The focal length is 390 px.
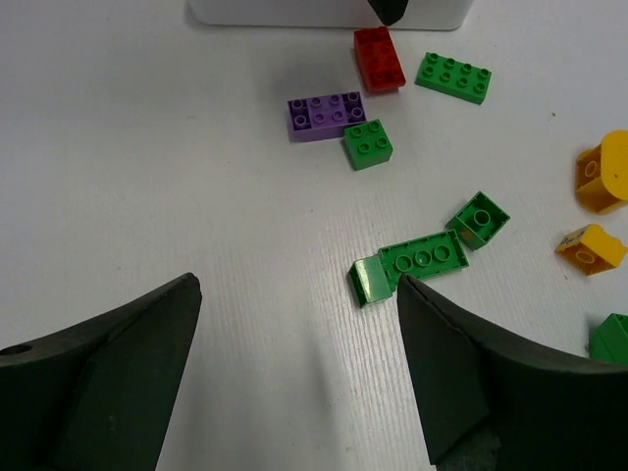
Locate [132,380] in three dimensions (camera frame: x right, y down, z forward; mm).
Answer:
(-45, 35, 95)

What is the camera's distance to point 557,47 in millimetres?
372

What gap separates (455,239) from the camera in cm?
30.1

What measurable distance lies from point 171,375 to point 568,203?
34.1 centimetres

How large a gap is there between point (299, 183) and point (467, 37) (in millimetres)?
227

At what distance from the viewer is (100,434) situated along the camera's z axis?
81 mm

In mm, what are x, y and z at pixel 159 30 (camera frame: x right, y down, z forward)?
(-150, -204, 369)

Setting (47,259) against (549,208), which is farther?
(549,208)

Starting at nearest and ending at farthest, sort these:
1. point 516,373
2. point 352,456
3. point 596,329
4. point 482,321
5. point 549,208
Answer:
point 516,373 → point 482,321 → point 352,456 → point 596,329 → point 549,208

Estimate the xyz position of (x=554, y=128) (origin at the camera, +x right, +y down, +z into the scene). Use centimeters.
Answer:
(21.9, -10.3, 34.6)

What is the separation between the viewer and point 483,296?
11.84 inches

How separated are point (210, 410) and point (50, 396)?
230 millimetres

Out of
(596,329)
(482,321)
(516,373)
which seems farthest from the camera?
(596,329)

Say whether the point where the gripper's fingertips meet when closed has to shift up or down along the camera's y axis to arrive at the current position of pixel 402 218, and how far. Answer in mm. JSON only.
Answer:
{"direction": "up", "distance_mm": 36}

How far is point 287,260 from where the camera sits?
0.306 metres

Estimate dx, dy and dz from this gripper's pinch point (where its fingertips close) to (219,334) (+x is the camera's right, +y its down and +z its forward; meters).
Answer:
(-0.065, 0.053, 0.139)

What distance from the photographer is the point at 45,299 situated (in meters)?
0.293

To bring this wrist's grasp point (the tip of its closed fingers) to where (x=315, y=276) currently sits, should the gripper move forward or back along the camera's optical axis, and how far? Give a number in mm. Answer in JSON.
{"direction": "forward", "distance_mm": 153}

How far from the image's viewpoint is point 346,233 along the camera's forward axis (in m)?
0.314

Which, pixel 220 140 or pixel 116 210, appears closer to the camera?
pixel 116 210

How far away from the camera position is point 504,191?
32.7cm

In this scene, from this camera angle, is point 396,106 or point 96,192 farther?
point 396,106

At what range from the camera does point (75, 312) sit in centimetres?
29.0

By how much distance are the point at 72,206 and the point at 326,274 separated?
0.712 ft

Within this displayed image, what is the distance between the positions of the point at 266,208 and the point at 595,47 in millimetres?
359

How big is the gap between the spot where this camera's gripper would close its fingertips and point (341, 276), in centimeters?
15.7

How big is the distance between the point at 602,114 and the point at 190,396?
430 mm
